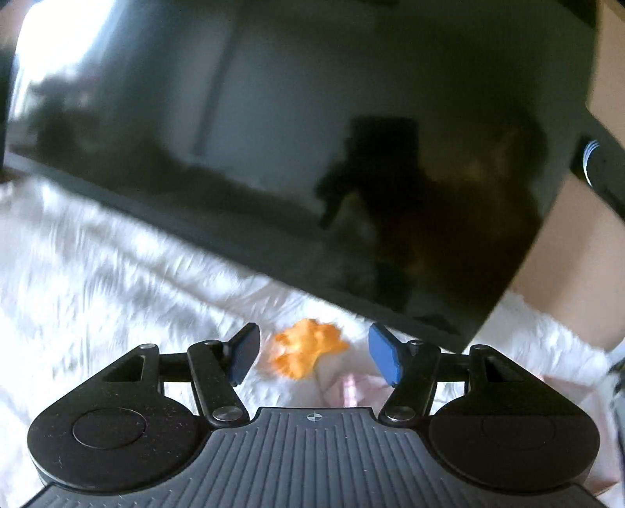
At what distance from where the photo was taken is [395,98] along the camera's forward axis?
165 millimetres

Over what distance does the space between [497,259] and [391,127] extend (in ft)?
0.42

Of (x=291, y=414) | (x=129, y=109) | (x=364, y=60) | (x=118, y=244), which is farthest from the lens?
(x=118, y=244)

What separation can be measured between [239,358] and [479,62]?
0.23m

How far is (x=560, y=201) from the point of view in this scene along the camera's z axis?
27.5 centimetres

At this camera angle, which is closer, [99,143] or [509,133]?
[509,133]

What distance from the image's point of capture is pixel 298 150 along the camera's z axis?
19.3cm

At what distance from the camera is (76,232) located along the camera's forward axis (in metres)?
0.23

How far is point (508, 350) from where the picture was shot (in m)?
0.31

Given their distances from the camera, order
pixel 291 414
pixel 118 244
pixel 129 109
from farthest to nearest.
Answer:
1. pixel 118 244
2. pixel 129 109
3. pixel 291 414

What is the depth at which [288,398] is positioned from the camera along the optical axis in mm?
202

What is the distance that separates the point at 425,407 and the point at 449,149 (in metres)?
0.17

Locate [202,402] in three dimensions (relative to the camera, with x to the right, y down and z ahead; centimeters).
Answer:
(-2.9, 3.7, 6.4)

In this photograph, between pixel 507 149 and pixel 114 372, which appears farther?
pixel 507 149

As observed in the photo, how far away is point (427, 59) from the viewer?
0.15 m

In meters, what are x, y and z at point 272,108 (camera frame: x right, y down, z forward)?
(-0.030, -0.103, 0.179)

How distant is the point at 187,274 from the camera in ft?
0.88

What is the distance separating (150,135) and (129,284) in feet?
0.44

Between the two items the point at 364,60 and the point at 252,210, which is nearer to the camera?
the point at 364,60

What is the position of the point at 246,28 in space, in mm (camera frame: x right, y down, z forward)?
(-49, -161, 152)

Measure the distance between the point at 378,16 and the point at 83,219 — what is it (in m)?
0.34

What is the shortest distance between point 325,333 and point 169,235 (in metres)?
0.19

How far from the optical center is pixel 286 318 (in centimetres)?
29.4
